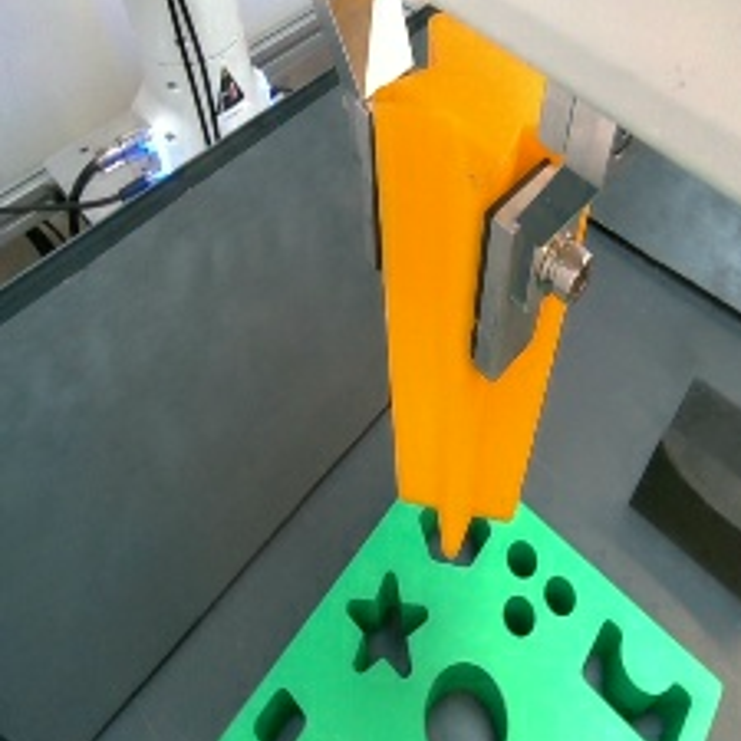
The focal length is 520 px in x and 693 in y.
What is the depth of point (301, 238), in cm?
44.5
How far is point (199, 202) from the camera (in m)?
0.400
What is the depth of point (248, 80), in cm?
57.6
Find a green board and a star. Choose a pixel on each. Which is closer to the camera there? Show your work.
Green board: at (591, 706), depth ≈ 32.4 cm
Star: at (383, 620), depth ≈ 39.3 cm
Comparison: 32.4 < 39.3
Closer to the camera: green board
